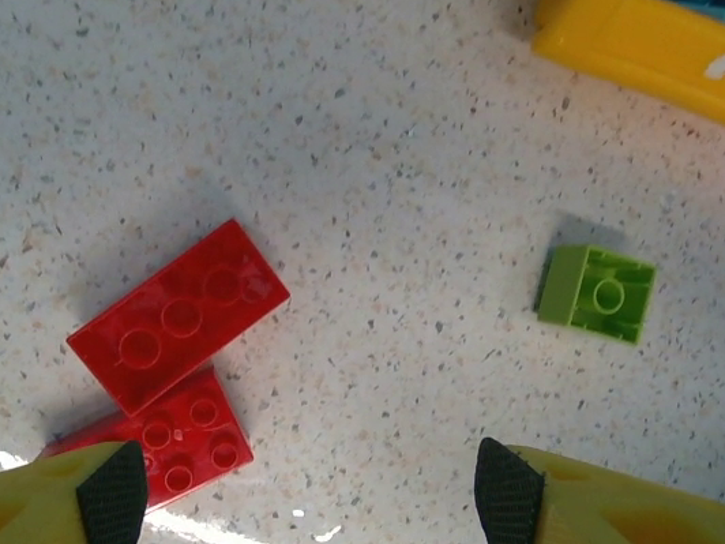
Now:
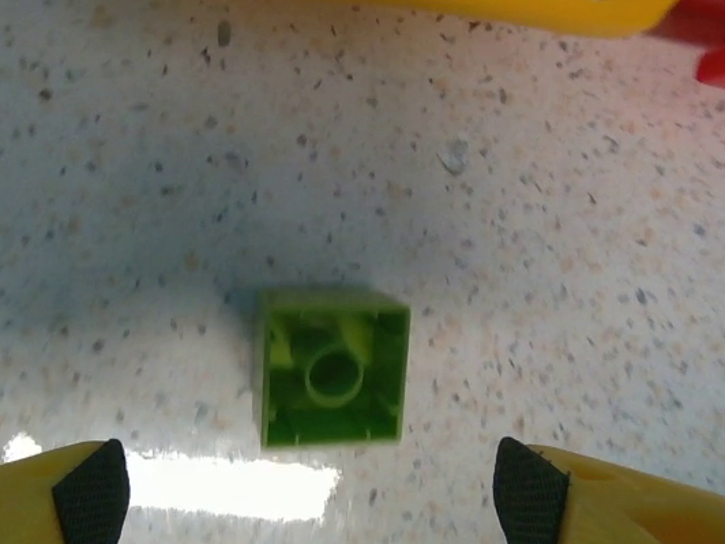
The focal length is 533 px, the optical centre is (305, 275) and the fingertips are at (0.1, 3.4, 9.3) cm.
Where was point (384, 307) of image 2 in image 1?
[646, 263]
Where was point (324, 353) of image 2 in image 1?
[605, 282]
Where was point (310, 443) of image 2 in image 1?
[590, 330]
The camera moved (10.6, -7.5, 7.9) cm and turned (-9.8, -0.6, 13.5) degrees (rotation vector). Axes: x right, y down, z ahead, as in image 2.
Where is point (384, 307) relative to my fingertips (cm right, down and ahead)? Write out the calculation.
Match in image 1: (646, 263)
Lens distortion: small
With the camera's turn undone = (646, 263) rotated by (9.8, 0.6, -13.5) degrees = (641, 87)
Shift in x = 641 - 384 = 257 px
Pixels from centre = 641 - 305 = 336 px
Depth = (focal length * move right - pixels from centre * move ahead) / shift = (533 * 10.6 - 336 * 7.9) / 257 = (5649.8 - 2654.4) / 257 = 2995.4 / 257 = 11.7 cm
Right of the camera = (x - centre x) * depth / focal length = (384 - 305) * 11.7 / 533 = 1.7 cm
Down from the camera = (y - centre y) * depth / focal length = (307 - 275) * 11.7 / 533 = 0.7 cm
Offset = (right, down, depth) - fingertips = (1.7, 0.7, 11.7) - (0.1, 3.4, 9.3) = (1.6, -2.7, 2.4) cm
Would closing now pinch that exact spot? no
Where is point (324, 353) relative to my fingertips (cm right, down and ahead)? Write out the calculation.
Match in image 1: (605, 282)
Lens distortion: small
With the camera's turn undone = (605, 282) rotated by (9.8, 0.6, -13.5) degrees = (602, 117)
Shift in x = 602 - 324 = 278 px
Pixels from centre = 602 - 305 = 297 px
Depth = (focal length * move right - pixels from centre * move ahead) / shift = (533 * 10.6 - 297 * 7.9) / 278 = (5649.8 - 2346.3) / 278 = 3303.5 / 278 = 11.9 cm
Right of the camera = (x - centre x) * depth / focal length = (324 - 305) * 11.9 / 533 = 0.4 cm
Down from the camera = (y - centre y) * depth / focal length = (353 - 275) * 11.9 / 533 = 1.7 cm
Offset = (right, down, depth) - fingertips = (0.4, 1.7, 11.9) - (0.1, 3.4, 9.3) = (0.3, -1.7, 2.6) cm
Would closing now pinch that exact spot? no
